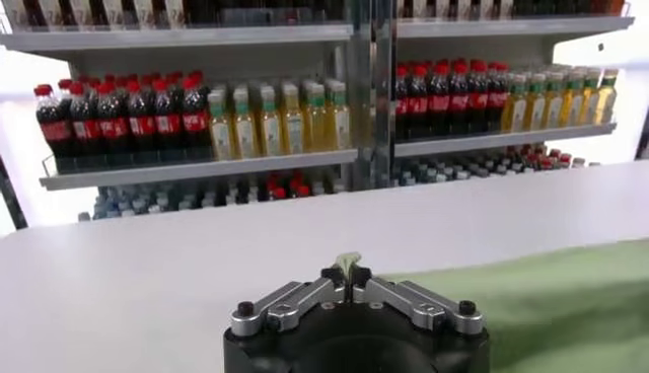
**Question:** Could you estimate how far the spot at (78, 102) is from the camera? No need to be exact.
**Answer:** About 0.88 metres.

**Question:** What's the depth of the spot at (627, 150) in this frame? No need to be exact.
**Answer:** Roughly 2.06 metres.

**Question:** Do you think the spot at (111, 229) or the spot at (333, 89) is closer to the camera?
**Answer:** The spot at (111, 229), by the look of it.

**Question:** How far back from the lens is the spot at (608, 78)? No need to be exact.
**Answer:** Roughly 1.17 metres.

**Question:** Can you tell how far the spot at (434, 240) is from the camera? No need to be exact.
**Answer:** 0.38 metres, roughly.

**Question:** The spot at (76, 83) — depth? No need to be exact.
**Answer:** 0.91 metres, roughly.

